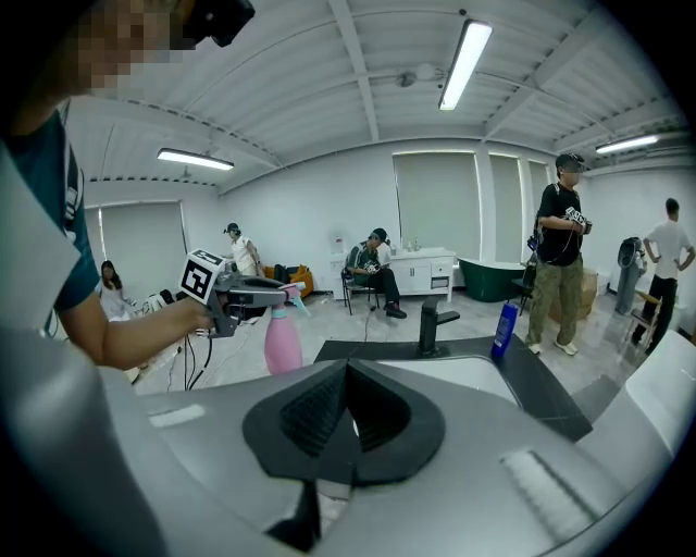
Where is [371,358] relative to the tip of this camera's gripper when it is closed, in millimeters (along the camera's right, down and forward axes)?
(96, 239, 456)

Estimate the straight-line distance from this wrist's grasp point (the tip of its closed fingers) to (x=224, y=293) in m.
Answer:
0.25

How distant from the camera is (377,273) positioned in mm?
2294

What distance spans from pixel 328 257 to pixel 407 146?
8.377ft

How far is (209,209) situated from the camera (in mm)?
3185

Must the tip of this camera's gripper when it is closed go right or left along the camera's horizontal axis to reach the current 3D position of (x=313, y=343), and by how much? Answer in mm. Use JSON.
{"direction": "left", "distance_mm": 410}

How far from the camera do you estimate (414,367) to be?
50.6cm

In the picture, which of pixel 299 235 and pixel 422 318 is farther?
pixel 299 235

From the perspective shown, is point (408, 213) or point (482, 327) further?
point (408, 213)

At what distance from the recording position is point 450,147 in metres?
2.23

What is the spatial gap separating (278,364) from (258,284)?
182mm

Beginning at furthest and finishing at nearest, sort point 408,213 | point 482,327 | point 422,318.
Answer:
point 408,213 → point 482,327 → point 422,318

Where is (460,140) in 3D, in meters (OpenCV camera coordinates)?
(2.097, -2.539, 2.136)

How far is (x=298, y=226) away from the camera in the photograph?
3.27m

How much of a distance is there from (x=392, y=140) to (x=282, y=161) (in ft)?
7.00

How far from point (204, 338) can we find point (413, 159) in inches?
187.84

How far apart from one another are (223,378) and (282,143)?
360.0cm

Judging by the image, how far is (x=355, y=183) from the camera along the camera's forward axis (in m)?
2.81

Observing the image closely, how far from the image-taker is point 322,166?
111.73 inches

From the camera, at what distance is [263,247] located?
3.59 meters

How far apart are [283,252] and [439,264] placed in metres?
3.11

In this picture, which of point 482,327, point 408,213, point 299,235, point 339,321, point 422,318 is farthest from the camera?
point 299,235

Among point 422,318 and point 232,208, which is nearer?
point 422,318

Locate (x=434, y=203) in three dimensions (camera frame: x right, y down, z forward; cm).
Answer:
(161.1, -137.0, 266.9)

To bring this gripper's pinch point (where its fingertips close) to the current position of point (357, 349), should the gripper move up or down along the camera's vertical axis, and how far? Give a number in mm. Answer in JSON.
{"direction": "down", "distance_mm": 228}

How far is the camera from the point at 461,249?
2.79 metres

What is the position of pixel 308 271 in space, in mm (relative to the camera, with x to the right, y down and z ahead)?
(-833, -151, 3500)
